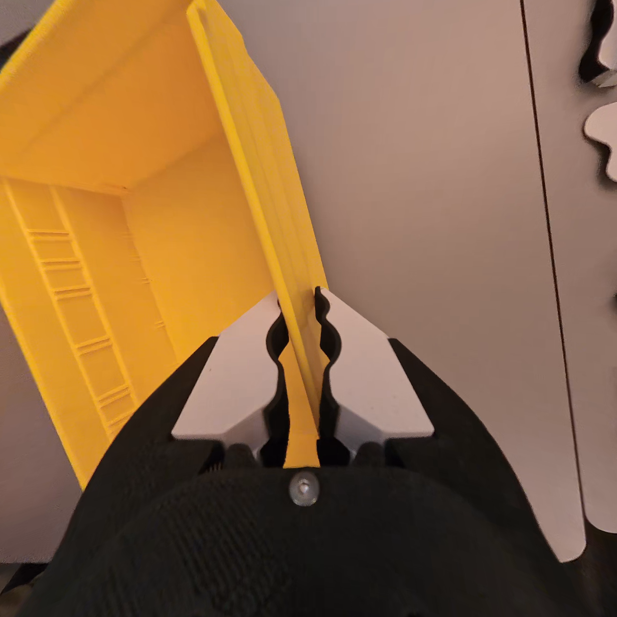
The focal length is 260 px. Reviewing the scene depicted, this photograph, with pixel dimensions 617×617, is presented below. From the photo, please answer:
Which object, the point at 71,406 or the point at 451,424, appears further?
the point at 71,406

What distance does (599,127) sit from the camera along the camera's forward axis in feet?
0.664

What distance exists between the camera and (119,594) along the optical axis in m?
0.038

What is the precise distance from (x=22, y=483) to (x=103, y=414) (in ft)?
1.003

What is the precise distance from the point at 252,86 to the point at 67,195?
0.619 feet

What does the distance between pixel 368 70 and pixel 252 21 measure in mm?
106

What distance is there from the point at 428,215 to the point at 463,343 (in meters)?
0.114

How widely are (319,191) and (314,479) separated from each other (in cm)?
22.1

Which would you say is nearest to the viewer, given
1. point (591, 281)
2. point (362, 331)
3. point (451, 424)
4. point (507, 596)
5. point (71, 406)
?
point (507, 596)

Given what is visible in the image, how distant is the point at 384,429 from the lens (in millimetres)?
65

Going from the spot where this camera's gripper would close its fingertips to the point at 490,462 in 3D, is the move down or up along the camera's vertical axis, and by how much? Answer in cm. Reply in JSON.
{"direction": "down", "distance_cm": 4.8}

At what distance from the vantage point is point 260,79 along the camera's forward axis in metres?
0.149

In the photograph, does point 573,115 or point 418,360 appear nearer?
point 418,360

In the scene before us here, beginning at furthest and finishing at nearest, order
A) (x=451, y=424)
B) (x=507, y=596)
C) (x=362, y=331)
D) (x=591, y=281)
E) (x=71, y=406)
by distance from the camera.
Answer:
(x=591, y=281)
(x=71, y=406)
(x=362, y=331)
(x=451, y=424)
(x=507, y=596)

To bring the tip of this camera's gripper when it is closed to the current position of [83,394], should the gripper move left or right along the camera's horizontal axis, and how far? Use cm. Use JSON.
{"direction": "left", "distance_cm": 17.4}

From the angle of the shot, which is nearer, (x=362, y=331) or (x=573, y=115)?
(x=362, y=331)

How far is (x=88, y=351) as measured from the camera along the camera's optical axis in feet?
0.686

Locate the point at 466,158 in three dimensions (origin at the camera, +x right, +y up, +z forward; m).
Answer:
(0.124, 0.117, 0.203)

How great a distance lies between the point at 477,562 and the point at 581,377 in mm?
304

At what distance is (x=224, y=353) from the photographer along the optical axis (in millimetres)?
88

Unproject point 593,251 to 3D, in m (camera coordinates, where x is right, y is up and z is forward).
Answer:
(0.244, 0.049, 0.222)

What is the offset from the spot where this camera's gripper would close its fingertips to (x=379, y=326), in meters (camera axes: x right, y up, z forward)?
(0.066, -0.029, 0.083)

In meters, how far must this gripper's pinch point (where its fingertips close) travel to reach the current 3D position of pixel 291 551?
0.123

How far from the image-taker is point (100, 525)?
49 mm

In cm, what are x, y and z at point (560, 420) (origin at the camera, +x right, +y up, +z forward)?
(21.5, -9.6, 22.1)

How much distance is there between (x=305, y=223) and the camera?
0.172 m

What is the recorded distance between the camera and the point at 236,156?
10.2 cm
